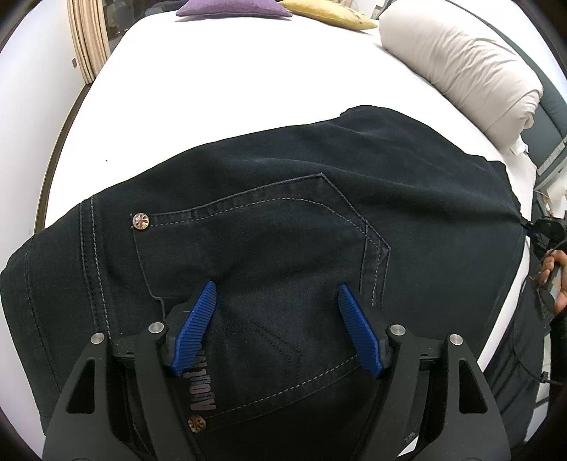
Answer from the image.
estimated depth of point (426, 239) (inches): 6.2
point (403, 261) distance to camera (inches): 5.8
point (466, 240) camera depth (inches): 6.4
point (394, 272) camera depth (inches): 5.7
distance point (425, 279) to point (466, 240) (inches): 3.1
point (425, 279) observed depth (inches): 5.7
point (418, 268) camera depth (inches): 5.8
